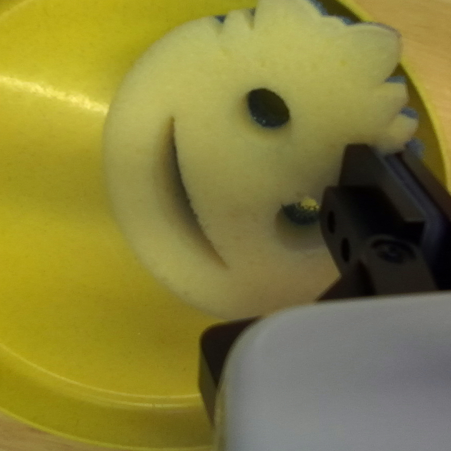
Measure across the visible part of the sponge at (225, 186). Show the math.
True span ≈ 10.2 cm
Opposite edges: (170, 290), (321, 8)
Span in pixels = √((321 - 170)² + (290 - 8)²) = 320 px
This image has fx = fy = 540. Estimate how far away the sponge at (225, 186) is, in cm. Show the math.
Distance from the camera = focal length · true span / span in pixels = 540 · 10.2 / 320 = 17.2 cm
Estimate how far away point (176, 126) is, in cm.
17.1
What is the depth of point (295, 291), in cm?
17.6
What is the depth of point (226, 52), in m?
0.159
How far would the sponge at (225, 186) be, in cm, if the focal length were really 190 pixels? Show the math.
Distance from the camera = focal length · true span / span in pixels = 190 · 10.2 / 320 = 6.1 cm
